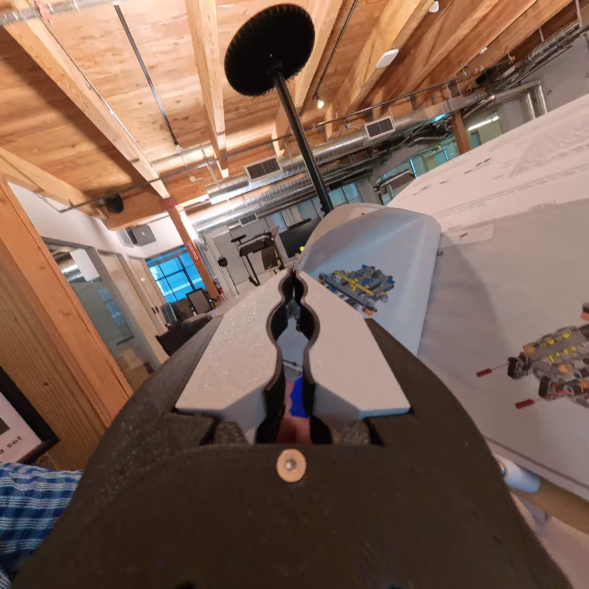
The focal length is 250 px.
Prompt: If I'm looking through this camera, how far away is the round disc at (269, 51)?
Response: Approximately 99.5 cm.

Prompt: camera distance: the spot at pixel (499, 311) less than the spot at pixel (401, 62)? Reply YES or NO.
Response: YES.

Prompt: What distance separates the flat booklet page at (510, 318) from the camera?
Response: Approximately 19.4 cm.

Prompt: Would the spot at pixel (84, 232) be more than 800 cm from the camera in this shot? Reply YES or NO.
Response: NO.

